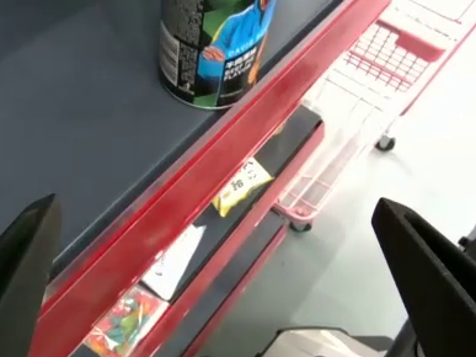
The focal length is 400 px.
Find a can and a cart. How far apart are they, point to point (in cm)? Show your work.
Can: pixel (213, 30), depth ≈ 21.8 cm
Cart: pixel (429, 30), depth ≈ 67.7 cm
Offset in the image plane ≈ 45.9 cm
Depth offset = 67.7 − 21.8 = 45.9 cm
Straight-line distance = √(offset in the image plane² + depth offset²) = √(45.9² + 45.9²) = 64.9 cm
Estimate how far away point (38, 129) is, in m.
0.243
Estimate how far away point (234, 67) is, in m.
0.240
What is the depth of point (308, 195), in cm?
123.2
